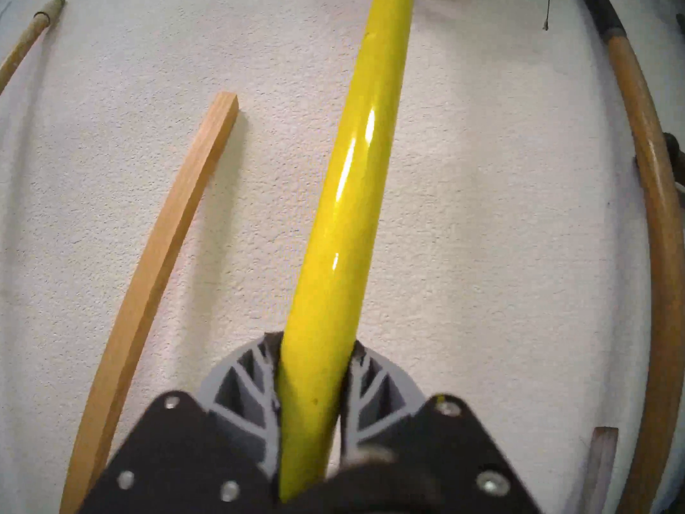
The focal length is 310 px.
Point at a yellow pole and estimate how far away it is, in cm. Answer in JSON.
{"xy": [325, 311], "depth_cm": 10.7}
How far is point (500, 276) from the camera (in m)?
0.256
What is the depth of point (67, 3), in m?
0.362
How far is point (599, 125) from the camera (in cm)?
27.6
